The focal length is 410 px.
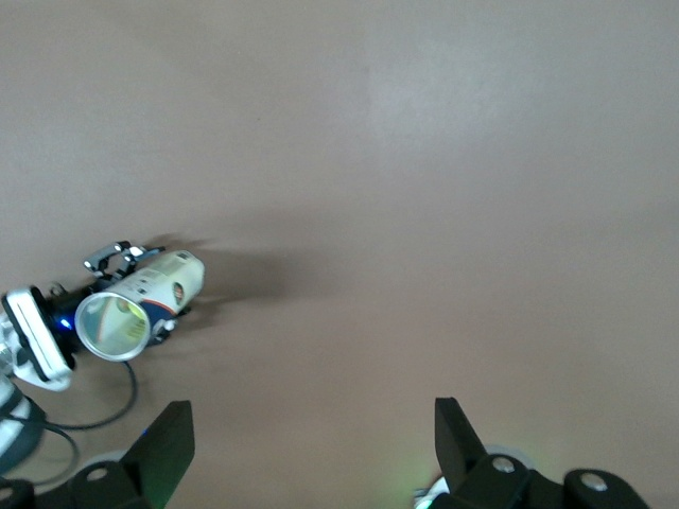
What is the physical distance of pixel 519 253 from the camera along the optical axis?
62.0 cm

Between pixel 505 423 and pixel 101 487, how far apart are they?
723 millimetres

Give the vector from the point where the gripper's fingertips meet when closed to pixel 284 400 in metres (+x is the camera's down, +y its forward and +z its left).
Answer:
(0.181, 0.520, 0.085)

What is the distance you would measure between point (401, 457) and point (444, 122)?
55.9 cm

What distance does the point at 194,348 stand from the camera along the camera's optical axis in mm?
660

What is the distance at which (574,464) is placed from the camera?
0.717 meters

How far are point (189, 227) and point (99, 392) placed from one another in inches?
13.11

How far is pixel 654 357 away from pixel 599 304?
0.457ft

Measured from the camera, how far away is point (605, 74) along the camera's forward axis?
0.556m

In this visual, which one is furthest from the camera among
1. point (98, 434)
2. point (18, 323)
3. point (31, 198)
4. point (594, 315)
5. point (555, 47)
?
point (98, 434)

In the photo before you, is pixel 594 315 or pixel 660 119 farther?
pixel 594 315

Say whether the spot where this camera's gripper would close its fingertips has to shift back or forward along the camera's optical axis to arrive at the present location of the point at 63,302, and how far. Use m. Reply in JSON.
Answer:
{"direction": "forward", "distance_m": 0.327}

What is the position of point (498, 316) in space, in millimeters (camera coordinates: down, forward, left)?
(95, 646, -246)

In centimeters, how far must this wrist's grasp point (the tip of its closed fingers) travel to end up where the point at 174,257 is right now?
46.7

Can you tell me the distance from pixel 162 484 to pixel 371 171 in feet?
1.683

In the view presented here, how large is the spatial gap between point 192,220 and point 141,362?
0.257m

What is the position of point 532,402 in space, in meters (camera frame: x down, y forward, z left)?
(0.246, 0.685, -0.319)

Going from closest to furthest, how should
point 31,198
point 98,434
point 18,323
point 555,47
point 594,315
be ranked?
point 18,323 → point 555,47 → point 31,198 → point 594,315 → point 98,434

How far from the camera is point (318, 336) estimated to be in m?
0.655

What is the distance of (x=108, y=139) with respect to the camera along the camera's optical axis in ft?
1.893

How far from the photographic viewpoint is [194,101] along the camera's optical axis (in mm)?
566

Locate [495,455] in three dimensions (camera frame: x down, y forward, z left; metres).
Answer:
(0.053, 0.108, -0.041)

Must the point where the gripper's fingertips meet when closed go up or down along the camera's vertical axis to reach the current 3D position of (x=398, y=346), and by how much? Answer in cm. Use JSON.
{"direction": "down", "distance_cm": 8.5}

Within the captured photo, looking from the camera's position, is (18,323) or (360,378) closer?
(18,323)

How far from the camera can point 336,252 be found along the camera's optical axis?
620 mm

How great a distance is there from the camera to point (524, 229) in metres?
0.611

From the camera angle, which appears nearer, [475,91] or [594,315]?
[475,91]
